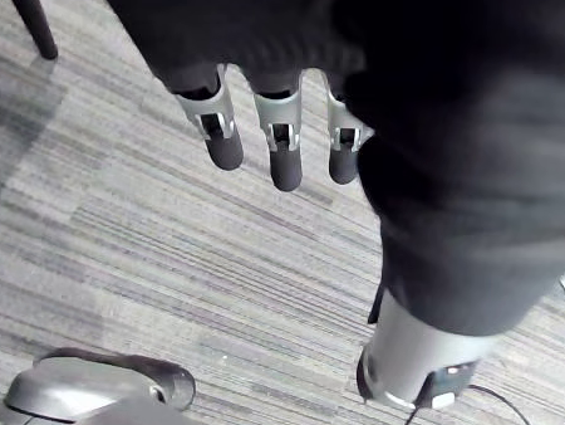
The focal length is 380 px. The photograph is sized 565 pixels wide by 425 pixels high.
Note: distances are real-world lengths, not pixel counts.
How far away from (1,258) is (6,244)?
0.018 meters

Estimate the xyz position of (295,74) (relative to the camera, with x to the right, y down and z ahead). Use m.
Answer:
(0.005, -0.046, 0.130)

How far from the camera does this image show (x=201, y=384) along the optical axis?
55.5cm

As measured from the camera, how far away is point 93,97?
0.595 m

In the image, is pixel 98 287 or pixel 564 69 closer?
pixel 564 69

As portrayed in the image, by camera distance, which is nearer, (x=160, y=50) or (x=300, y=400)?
(x=160, y=50)

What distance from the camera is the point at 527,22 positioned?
0.043m

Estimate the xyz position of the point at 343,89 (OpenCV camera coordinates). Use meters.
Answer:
(0.012, -0.024, 0.074)

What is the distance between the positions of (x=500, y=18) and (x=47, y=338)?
621mm

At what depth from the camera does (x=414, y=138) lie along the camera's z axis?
6.0cm

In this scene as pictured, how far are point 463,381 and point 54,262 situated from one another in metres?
0.571

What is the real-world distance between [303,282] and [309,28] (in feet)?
1.803

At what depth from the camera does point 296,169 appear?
0.609ft

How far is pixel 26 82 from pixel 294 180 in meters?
0.557

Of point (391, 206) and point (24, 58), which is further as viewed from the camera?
point (24, 58)

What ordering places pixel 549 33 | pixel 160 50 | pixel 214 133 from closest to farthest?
1. pixel 549 33
2. pixel 160 50
3. pixel 214 133

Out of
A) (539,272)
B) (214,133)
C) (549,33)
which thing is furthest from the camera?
(214,133)

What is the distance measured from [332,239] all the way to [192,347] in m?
0.262

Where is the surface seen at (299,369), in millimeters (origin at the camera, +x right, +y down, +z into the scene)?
(27, 242, 578)

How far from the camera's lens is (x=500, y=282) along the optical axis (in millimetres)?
71

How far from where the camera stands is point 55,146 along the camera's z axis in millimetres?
578

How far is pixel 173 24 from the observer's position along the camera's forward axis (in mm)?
83

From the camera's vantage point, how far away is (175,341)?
0.557 metres
